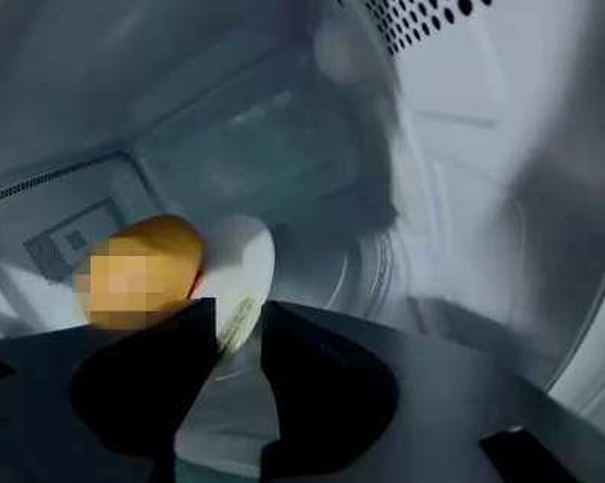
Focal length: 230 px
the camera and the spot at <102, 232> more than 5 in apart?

Yes.

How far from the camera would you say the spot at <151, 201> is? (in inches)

12.2 in.

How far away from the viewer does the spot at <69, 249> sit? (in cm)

18.9 cm.

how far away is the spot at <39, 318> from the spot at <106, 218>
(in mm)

157 mm.

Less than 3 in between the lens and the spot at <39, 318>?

No.

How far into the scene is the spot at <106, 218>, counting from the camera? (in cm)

24.6 cm.

